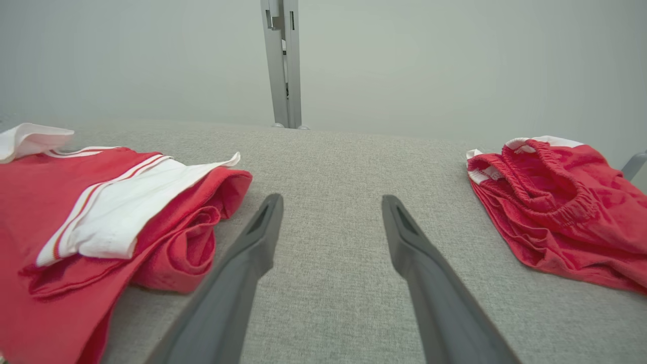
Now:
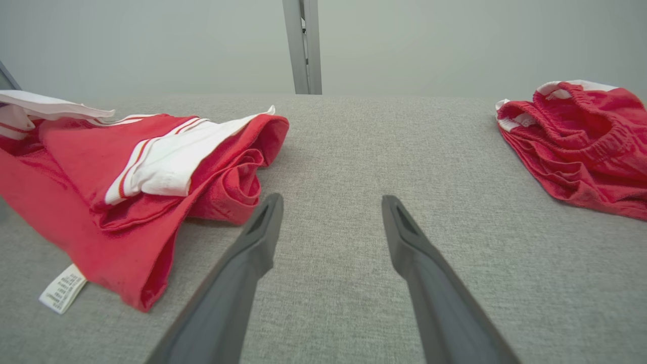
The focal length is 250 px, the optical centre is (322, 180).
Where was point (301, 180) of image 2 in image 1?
hidden
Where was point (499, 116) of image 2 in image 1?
[469, 168]
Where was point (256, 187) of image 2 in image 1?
[210, 246]
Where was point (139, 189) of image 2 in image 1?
[76, 250]
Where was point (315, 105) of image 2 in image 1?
[288, 143]
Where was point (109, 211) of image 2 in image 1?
[43, 273]
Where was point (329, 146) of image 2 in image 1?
[297, 195]
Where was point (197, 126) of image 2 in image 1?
[158, 166]
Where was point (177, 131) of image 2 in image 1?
[133, 172]
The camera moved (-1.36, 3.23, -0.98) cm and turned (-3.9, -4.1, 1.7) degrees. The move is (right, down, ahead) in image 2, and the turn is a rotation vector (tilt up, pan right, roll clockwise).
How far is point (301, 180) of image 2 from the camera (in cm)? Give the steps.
Match in image 1: hidden, so can't triangulate
Depth by eye ≈ 21.7 cm
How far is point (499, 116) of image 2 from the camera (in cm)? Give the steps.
Match in image 1: (469, 168)
Lens distortion: small
With the camera's turn undone = (469, 168) rotated by (3.9, 4.1, -1.7) degrees = (495, 145)
Disparity in y = 145 − 116 = 29 px
Pixels from centre = 145 − 180 = -35 px
Depth = (focal length × move down − pixels from centre × move ahead) / disparity = (250 × 3.23 − (-35) × (-0.98)) / 29 = (807.5 − 34.3) / 29 = 773.2 / 29 = 26.7 cm
